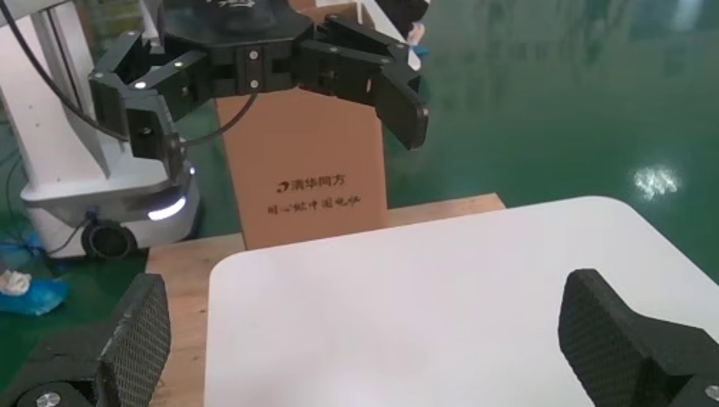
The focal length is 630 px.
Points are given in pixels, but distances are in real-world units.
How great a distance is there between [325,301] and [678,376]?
23.89 inches

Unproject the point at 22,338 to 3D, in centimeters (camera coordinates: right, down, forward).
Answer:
(-110.4, 44.1, 195.7)

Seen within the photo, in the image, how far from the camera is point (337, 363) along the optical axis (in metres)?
0.61

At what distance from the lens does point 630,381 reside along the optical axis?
11.5 cm

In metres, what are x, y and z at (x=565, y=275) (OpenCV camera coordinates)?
(0.239, 0.085, 0.735)

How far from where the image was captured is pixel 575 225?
82.7 cm

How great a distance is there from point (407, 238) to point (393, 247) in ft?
0.08

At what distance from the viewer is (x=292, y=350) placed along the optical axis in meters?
0.63

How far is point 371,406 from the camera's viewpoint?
56.5 cm

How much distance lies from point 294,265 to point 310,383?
7.71 inches

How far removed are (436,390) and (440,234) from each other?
272mm

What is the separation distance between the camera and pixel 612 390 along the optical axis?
123 mm

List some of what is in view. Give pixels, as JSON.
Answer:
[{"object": "brown carton", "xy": [307, 179]}]

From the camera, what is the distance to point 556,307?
68.4cm

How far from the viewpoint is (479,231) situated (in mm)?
822
